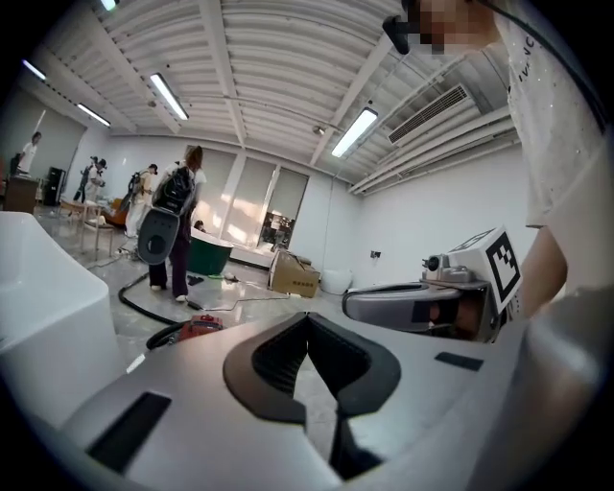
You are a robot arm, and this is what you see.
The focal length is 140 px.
Query: quick check: the vacuum at <200, 327> or the spot at pixel <353, 119> closer to cam?
Result: the vacuum at <200, 327>
Query: What's the distance from my viewpoint to the spot at pixel <218, 169> (feet)?
Result: 10.0 feet
Query: I need to know: is the spot at pixel <249, 307> over 10 feet from the camera?
Result: no
Query: Which of these is closer to the viewer: the spot at pixel <417, 165> or the spot at pixel <230, 121>?
Result: the spot at pixel <417, 165>
Query: How far is the spot at pixel <192, 128> from me, looking through this camera (feet)?
Result: 8.2 feet
